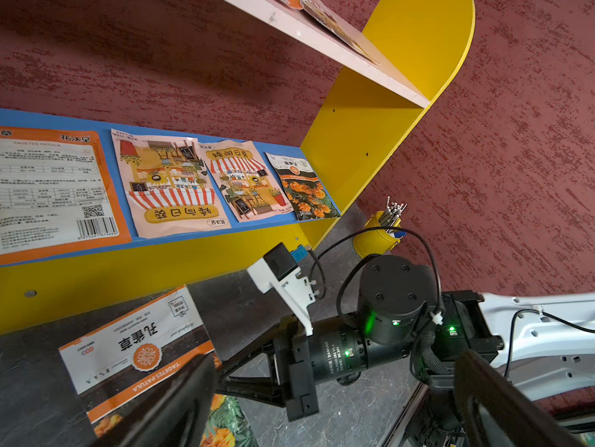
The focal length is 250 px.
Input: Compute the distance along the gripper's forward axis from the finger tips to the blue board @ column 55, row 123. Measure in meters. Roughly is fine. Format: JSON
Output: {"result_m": 0.27}
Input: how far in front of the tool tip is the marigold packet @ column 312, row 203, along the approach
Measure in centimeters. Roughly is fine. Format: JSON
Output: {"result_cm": 40}
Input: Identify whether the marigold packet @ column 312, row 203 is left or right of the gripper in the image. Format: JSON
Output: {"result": "left"}
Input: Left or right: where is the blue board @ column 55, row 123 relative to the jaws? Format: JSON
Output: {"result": "left"}
